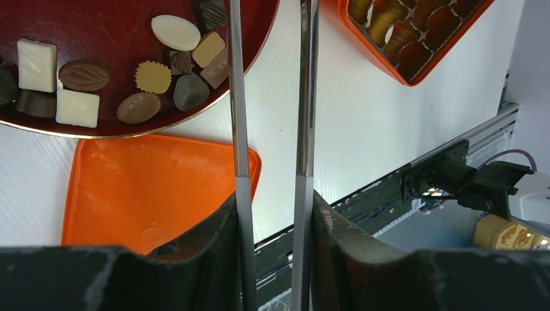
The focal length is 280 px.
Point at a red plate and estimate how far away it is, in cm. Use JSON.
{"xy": [98, 29], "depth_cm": 22.3}
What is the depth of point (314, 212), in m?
0.111
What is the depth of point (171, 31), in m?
0.234
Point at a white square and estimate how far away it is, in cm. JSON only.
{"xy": [77, 103], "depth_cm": 21.9}
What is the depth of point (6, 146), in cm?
22.3
